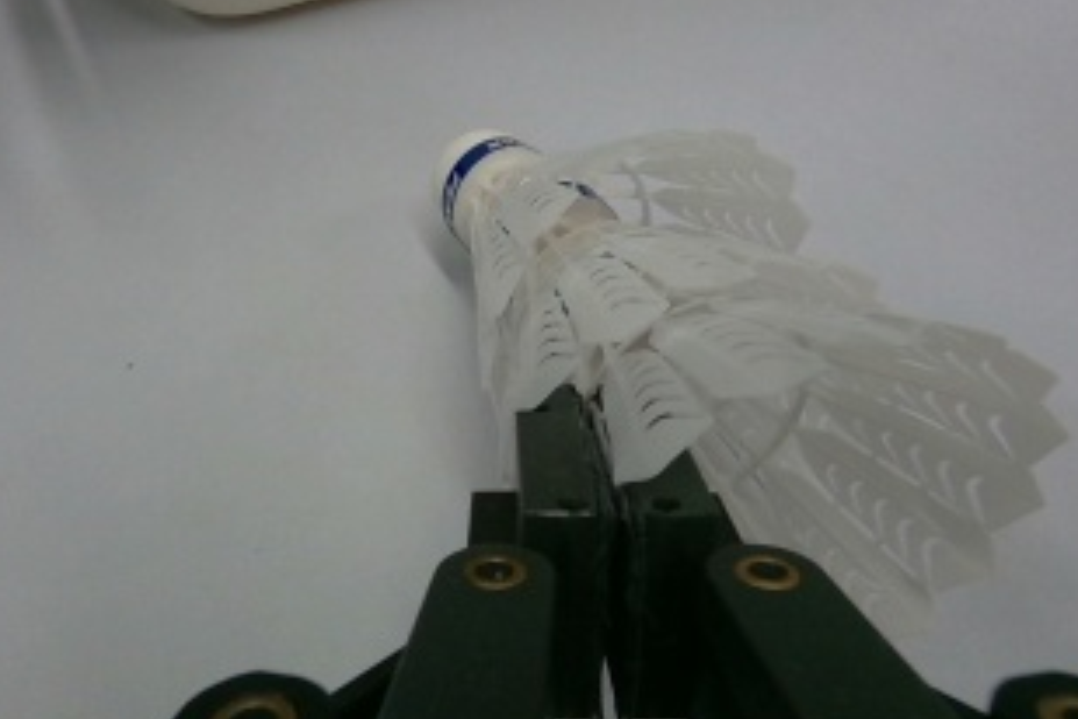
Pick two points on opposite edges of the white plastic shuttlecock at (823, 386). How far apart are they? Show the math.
Physical size ≈ 12.5 cm
Edges: (436, 186), (1040, 499)
Size in pixels = √((1040 - 436)² + (499 - 186)²) = 680 px
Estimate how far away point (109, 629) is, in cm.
12.3
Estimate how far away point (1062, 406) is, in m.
0.15
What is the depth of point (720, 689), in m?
0.07
